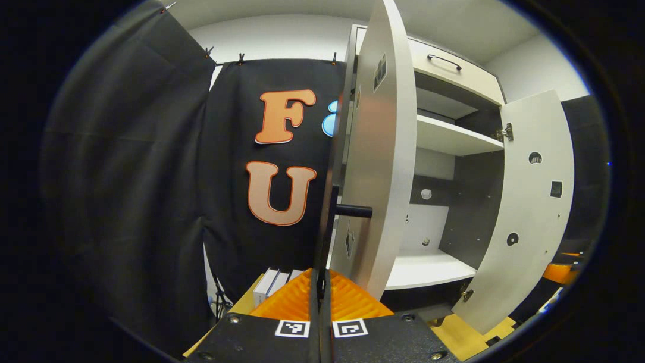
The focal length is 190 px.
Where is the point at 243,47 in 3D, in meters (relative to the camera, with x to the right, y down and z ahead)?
(-0.477, -0.909, 0.794)

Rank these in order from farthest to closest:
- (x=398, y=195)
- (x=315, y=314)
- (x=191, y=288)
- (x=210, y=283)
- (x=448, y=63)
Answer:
(x=210, y=283) → (x=191, y=288) → (x=448, y=63) → (x=398, y=195) → (x=315, y=314)

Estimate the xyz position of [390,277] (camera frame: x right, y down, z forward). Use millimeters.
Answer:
(193, 308, 453)

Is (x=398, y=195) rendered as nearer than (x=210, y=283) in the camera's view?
Yes

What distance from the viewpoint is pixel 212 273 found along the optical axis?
33.04 inches

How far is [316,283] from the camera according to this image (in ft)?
0.355

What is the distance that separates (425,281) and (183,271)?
99.8 centimetres

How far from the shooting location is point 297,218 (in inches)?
32.65

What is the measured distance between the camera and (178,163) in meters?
0.642

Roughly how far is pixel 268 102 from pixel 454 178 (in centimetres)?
91.7

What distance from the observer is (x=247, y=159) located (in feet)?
2.714

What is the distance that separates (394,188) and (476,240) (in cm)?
63.2

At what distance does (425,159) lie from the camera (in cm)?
64.9

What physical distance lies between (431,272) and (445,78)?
2.100 feet

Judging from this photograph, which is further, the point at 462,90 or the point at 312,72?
the point at 312,72

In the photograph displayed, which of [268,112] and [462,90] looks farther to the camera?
[268,112]

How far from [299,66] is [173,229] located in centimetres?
107.5

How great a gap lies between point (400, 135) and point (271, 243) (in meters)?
0.885

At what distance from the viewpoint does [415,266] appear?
52.1 cm

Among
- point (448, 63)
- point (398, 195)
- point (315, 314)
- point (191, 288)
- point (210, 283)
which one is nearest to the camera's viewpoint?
point (315, 314)

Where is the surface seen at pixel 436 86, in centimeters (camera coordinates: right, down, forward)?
(32.8, -30.6, 41.1)

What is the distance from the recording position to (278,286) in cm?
44.9

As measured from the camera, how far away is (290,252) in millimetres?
855
